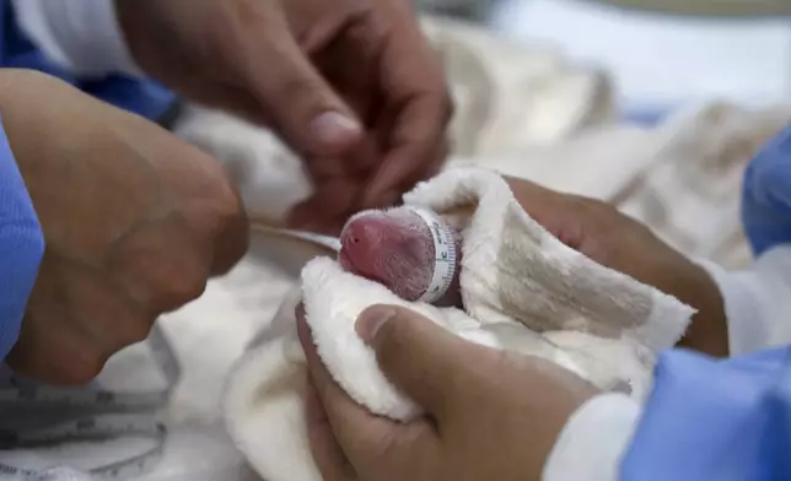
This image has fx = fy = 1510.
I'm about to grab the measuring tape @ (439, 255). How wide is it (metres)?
0.008 m
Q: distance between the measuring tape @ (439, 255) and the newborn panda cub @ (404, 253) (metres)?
0.013 m
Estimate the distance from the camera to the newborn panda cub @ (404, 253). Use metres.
0.505 m
